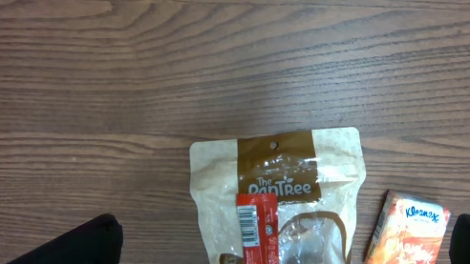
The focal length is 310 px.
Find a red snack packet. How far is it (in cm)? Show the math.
Location: (257, 206)
Opposite edges: (242, 244), (277, 243)
Span in pixels = sqrt((277 - 242)^2 + (244 - 243)^2) = 35 px
Physical span ≈ 2.8 cm
Distance from the camera = focal length * physical span / span in pixels = 310 * 2.8 / 35 = 24.8 cm
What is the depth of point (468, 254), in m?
0.079
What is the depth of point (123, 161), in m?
0.285
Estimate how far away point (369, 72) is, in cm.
28.9
